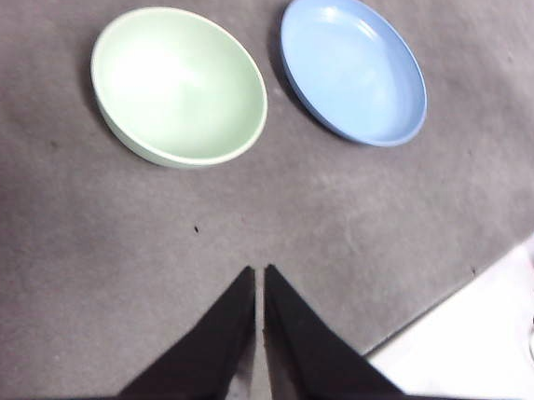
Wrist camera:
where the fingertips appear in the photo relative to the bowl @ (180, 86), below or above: Below.
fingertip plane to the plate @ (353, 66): 416 mm.
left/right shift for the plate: Right: 110 mm.
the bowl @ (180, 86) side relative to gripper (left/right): Left.
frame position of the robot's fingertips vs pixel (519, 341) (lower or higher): Higher.
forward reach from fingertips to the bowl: 282 mm.
